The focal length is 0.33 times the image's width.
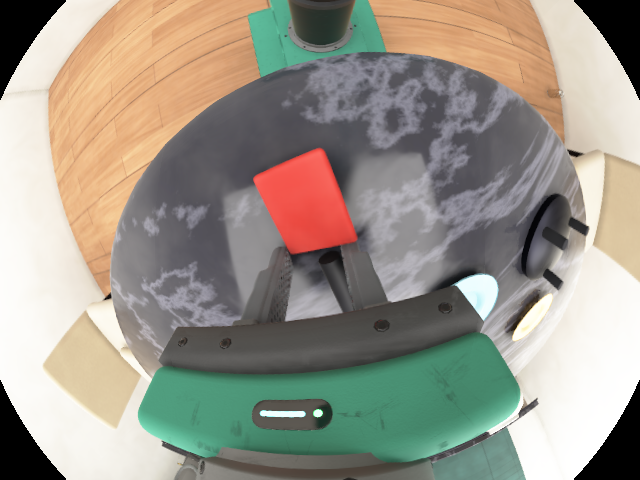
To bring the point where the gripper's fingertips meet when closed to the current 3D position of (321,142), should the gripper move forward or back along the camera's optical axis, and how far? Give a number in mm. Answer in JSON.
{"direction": "back", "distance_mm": 27}

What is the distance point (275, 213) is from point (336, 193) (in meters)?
0.04

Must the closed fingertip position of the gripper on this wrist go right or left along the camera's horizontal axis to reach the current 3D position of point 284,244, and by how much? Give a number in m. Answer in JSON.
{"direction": "left", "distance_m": 0.023}

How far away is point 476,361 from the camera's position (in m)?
0.04

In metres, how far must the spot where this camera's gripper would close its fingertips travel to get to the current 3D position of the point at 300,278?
0.03

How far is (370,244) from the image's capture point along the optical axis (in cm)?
15.8

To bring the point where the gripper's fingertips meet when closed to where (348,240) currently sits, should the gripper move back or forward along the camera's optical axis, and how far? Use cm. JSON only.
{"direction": "back", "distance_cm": 2.6}

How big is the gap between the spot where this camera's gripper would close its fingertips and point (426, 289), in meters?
0.12

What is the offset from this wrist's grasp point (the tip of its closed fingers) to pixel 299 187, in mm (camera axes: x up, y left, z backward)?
(39, 8, 35)

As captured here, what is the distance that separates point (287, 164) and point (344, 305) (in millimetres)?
109

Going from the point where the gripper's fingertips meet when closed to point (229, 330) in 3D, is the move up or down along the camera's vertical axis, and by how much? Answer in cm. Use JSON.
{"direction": "down", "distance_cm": 2.3}

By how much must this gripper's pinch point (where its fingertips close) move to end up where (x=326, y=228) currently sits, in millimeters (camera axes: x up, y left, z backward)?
(16, -7, 26)

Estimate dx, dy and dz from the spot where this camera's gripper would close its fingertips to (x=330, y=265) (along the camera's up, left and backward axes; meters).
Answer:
(-0.008, -0.010, 0.013)

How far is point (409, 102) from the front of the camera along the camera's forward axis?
112 mm

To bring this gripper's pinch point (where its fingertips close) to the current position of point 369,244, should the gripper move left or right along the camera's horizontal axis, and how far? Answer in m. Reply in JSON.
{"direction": "right", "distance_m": 0.041}

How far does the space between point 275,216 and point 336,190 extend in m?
0.04

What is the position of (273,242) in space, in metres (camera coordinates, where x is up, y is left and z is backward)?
(-0.002, 0.035, -0.156)

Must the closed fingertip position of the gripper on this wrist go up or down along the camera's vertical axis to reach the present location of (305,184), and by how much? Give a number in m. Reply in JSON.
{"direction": "up", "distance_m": 0.040}

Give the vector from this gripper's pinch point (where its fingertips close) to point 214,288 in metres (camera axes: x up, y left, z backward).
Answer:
(-0.036, 0.095, -0.023)

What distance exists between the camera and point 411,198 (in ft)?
0.47
